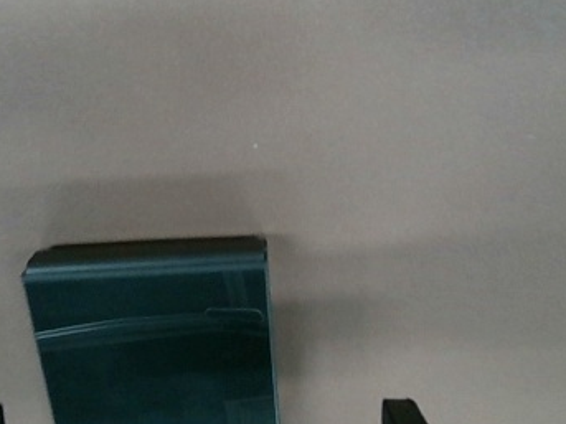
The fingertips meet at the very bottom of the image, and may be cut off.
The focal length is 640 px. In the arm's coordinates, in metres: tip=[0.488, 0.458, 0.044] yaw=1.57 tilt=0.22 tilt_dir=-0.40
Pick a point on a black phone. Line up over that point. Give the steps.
Black phone: pixel (155, 352)
Spot straight below the gripper: (205, 361)
Gap right in the picture ~ -0.015 m
Gap up in the picture ~ 0.004 m
Picture right, in the arm's axes = (cos(yaw), sin(yaw)) = (cos(1.57), sin(1.57)) = (0.001, 1.000)
Picture up, in the arm's axes = (-sin(yaw), cos(yaw)) = (-1.000, 0.001)
Move = gap right * picture right + gap up * picture up = -0.015 * (0.001, 1.000) + 0.004 * (-1.000, 0.001) = (-0.004, -0.015) m
Target = tip + move = (0.488, 0.458) + (-0.004, -0.015) = (0.484, 0.443) m
Distance to move = sqrt((-0.004)**2 + (-0.015)**2) = 0.016 m
Lined up before the move (within 0.02 m)? 0.016 < 0.02, so yes
